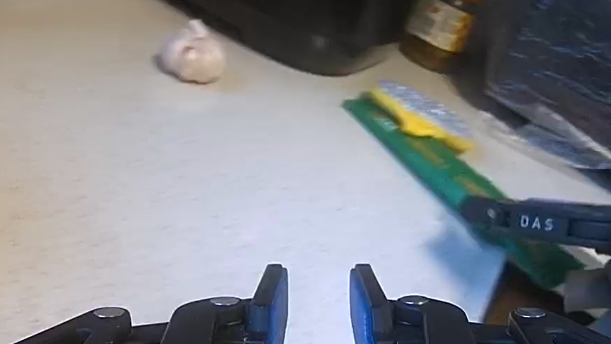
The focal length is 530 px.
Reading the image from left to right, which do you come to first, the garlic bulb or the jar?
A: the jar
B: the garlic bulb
B
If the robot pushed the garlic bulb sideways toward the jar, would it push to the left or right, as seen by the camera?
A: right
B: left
A
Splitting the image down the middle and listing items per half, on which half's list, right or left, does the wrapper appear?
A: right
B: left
A
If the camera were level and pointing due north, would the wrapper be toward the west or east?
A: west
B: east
B
